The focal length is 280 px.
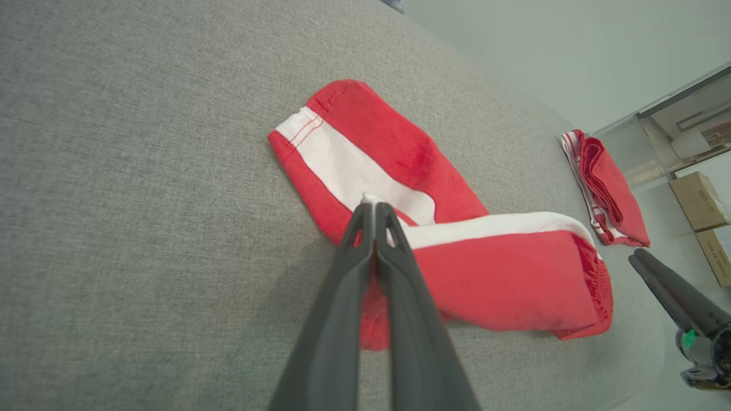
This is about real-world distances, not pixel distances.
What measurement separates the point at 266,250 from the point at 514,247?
0.171m

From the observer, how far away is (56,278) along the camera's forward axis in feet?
0.353

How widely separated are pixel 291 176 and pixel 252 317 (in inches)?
3.18

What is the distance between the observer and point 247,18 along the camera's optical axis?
204mm

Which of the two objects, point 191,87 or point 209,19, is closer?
point 191,87

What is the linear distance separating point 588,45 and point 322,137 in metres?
0.946

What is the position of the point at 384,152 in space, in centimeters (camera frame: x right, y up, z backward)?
(1.3, 3.1, -19.5)

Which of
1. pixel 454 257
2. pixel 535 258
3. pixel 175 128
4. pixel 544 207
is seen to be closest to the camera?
pixel 175 128

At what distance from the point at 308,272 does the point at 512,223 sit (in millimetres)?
153

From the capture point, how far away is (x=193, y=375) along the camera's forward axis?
0.122 metres

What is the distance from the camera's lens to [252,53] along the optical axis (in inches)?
7.61

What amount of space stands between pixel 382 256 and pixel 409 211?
4.47 inches

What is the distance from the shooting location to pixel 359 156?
0.192 m

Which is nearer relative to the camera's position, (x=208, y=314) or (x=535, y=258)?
(x=208, y=314)

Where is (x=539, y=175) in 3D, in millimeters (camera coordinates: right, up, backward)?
(220, 26, -347)

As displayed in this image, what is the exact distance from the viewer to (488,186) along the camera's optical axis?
27.5cm

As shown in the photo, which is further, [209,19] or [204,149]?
[209,19]

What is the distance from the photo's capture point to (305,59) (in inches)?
8.55

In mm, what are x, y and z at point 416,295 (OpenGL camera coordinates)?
(13, -25, -68)

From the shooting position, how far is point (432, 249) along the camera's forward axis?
16.8 centimetres

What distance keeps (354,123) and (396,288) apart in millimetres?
146

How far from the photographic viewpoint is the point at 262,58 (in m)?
0.196

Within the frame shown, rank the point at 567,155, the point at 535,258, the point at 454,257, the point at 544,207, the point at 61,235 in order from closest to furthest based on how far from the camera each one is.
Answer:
1. the point at 61,235
2. the point at 454,257
3. the point at 535,258
4. the point at 544,207
5. the point at 567,155
